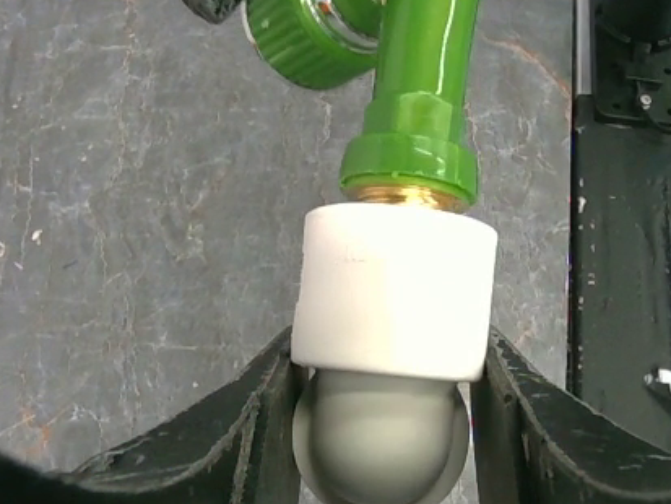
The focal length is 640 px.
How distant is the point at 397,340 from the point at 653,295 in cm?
33.7

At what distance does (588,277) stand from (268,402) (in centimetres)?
34.1

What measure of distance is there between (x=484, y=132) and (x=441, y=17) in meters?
0.345

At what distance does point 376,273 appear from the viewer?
11.0 centimetres

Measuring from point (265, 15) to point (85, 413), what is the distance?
0.295m

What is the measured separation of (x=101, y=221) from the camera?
442 mm

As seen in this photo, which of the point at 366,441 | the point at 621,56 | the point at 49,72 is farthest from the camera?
the point at 49,72

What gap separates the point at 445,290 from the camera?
111 millimetres

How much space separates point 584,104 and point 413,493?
0.456m

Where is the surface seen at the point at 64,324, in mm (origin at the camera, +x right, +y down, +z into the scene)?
(-166, 45, 408)

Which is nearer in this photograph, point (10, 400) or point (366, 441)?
point (366, 441)

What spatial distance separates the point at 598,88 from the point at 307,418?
0.425 metres

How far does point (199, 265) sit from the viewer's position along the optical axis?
421 millimetres

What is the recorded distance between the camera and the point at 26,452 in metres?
0.372

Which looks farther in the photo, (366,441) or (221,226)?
(221,226)

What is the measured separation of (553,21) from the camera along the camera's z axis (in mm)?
504

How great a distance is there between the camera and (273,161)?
0.455 metres

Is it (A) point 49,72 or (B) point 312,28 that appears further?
(A) point 49,72

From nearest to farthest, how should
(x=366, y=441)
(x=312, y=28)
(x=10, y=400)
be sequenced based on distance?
(x=366, y=441) < (x=312, y=28) < (x=10, y=400)

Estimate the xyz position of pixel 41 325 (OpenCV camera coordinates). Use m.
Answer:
(-0.180, 0.046, 0.409)

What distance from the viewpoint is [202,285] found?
0.414 metres

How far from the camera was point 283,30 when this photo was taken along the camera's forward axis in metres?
0.159

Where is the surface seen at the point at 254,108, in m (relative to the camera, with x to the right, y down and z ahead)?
(-0.059, -0.106, 0.479)
